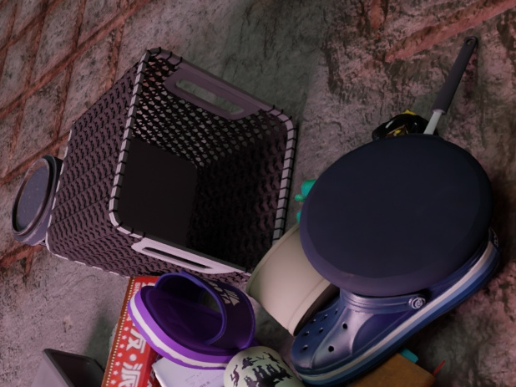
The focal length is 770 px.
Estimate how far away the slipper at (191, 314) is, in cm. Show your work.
Opposite edges: (130, 318), (255, 318)
Actual size parallel to the image plane ~ 14.4 cm
Apparent size = 255 - 130 = 125 px
Distance from the camera = focal length * actual size / apparent size = 770 * 14.4 / 125 = 88.7 cm
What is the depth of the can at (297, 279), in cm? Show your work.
Opposite edges: (246, 292), (300, 238)
Actual size parallel to the image plane ~ 8.6 cm
Apparent size = sqrt((300 - 246)**2 + (292 - 238)**2) = 76 px
Distance from the camera = focal length * actual size / apparent size = 770 * 8.6 / 76 = 87.1 cm
